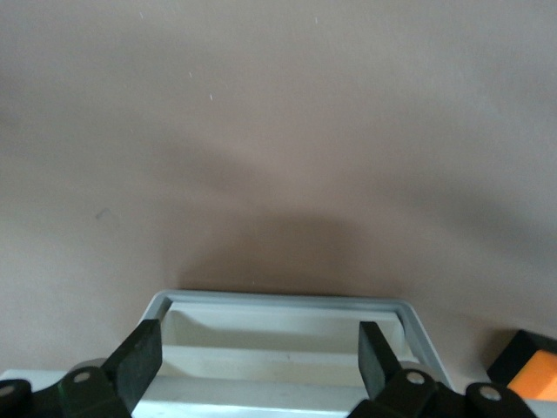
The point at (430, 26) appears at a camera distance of 269 millimeters.
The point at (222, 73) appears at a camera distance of 293 millimeters.
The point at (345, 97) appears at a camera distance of 295 millimeters.
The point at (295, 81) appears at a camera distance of 292 millimeters.
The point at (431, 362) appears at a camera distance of 300 millimeters.
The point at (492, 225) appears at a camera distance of 334 millimeters.
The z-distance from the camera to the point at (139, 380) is 129 millimeters.
